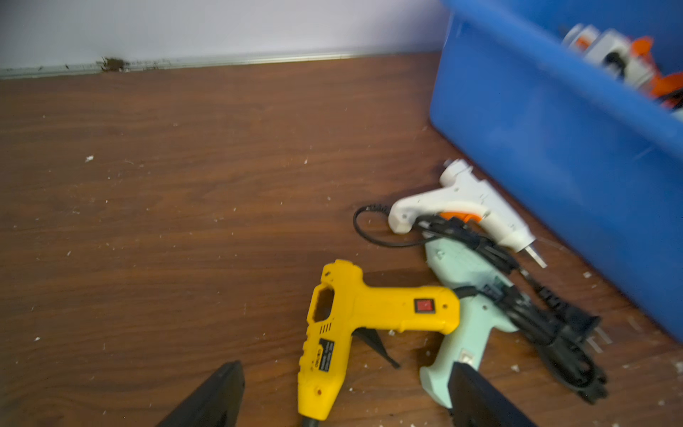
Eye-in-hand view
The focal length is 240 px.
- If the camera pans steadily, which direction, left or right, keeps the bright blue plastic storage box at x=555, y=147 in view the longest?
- right
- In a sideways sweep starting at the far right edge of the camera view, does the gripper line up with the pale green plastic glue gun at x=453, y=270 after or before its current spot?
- before
